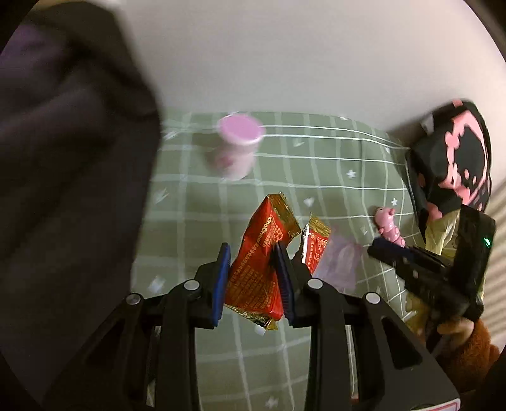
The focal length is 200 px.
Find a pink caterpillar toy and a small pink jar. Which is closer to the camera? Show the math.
Pink caterpillar toy: at (383, 217), depth ≈ 27.5 cm
Small pink jar: at (241, 133), depth ≈ 20.3 cm
Compare the depths: 20.3 < 27.5
Answer: small pink jar
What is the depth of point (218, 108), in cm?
27.6
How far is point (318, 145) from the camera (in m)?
0.299
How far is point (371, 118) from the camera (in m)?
0.291
